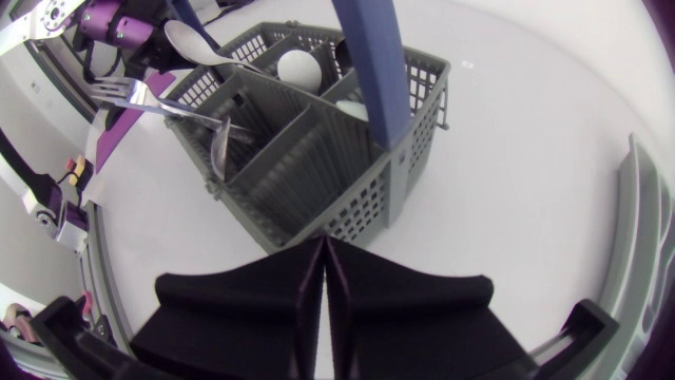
From where this photo was taken, how far away is the spot at pixel <443, 232>?
a: 31.8 inches
b: 15.4 inches
c: 7.5 inches
c
From where this photo was taken, how far away is the spot at pixel <331, 136>?
a: 5.9 inches
b: 4.0 inches
a
From where this photo was taken, how far away is the spot at pixel <206, 234>?
a: 6.6 inches
b: 14.1 inches
c: 9.6 inches
c
From where this photo was taken, how far away is the spot at pixel <191, 268>?
a: 9.0 inches
b: 4.7 inches
a
From where this photo was taken, how far away is the spot at pixel <343, 86>?
a: 66.9 inches
b: 6.3 inches
c: 30.4 inches
d: 13.8 inches
b
